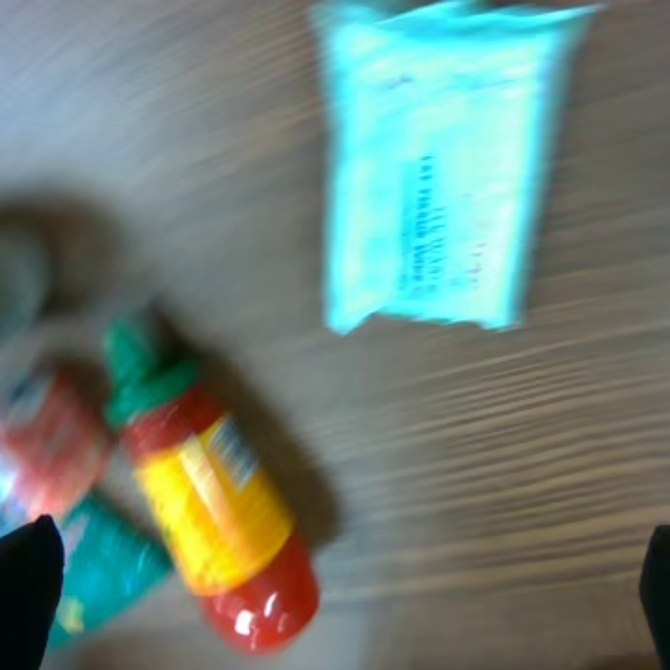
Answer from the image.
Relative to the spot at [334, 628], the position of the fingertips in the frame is higher.
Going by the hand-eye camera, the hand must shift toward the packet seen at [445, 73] up.
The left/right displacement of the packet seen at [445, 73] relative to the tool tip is 31 mm right.
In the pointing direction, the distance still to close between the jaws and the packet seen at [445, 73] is 153 mm.
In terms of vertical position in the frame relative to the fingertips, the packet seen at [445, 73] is further up.
